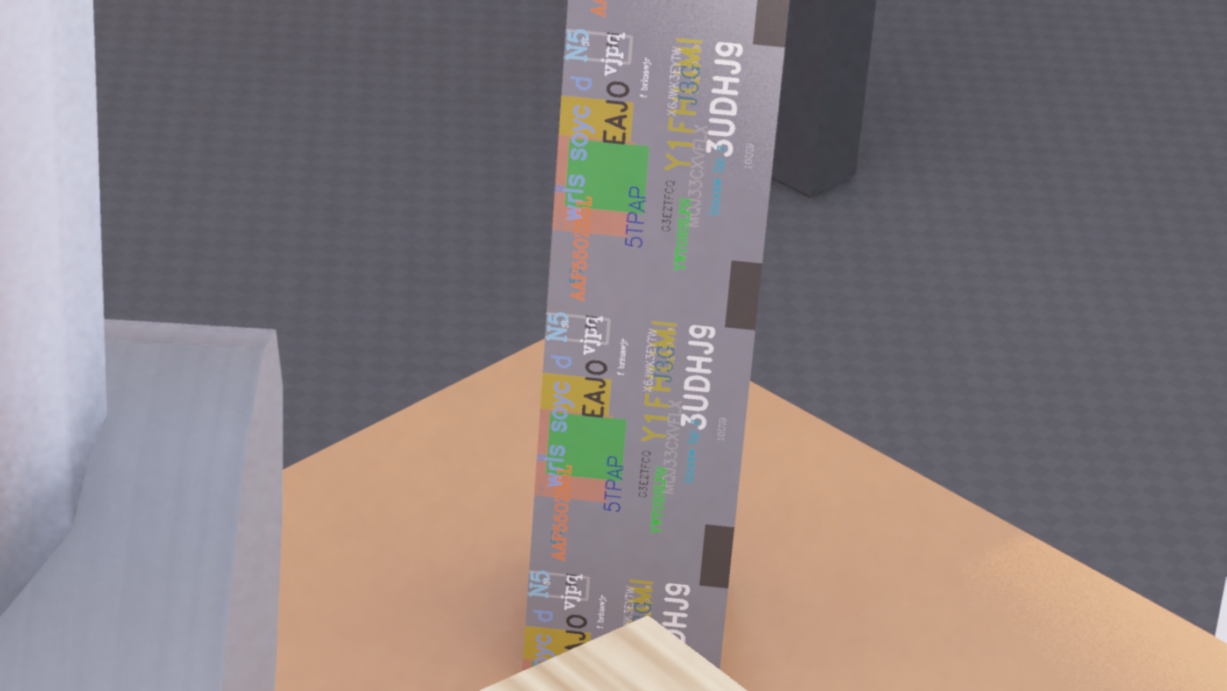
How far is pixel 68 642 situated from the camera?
414 mm

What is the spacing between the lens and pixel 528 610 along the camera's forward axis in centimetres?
74.1

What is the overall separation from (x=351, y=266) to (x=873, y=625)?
1529 mm

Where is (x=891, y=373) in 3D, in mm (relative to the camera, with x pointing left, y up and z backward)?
(-167, -17, -2222)

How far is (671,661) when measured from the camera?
67.1 cm

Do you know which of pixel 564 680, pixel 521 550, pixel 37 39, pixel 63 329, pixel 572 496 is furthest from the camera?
pixel 521 550

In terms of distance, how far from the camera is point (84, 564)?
0.420m

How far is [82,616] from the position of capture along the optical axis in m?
0.416

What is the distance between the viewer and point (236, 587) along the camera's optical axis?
0.427 m

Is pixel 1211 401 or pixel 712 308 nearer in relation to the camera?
pixel 712 308

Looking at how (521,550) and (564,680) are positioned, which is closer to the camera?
(564,680)

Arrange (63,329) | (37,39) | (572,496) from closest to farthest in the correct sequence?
(37,39) < (63,329) < (572,496)

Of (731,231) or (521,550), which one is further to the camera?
(521,550)

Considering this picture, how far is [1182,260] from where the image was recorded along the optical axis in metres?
2.359

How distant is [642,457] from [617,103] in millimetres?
78

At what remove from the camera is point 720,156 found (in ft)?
2.241

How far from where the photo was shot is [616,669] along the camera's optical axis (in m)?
0.668

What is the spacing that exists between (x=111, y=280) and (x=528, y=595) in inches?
60.68

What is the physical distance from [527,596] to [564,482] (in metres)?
0.057

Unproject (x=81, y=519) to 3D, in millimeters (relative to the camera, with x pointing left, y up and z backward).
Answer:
(61, -20, -423)

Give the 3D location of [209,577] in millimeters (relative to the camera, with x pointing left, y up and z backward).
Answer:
(46, -26, -420)

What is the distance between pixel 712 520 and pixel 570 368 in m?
0.044

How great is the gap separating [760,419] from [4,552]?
1.440ft
